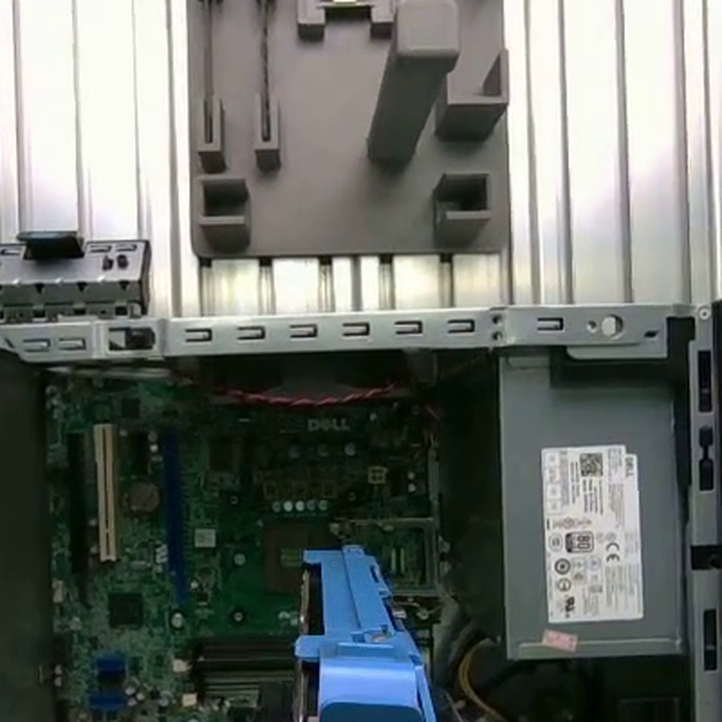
Should the camera swing left or right to bring the grey power-supply box near (592,524) toward the centre of the view? right
If a marble started at the grey power-supply box near (592,524) and rolled straight toward the right edge of the photo, would it cross the photo's centre line? no
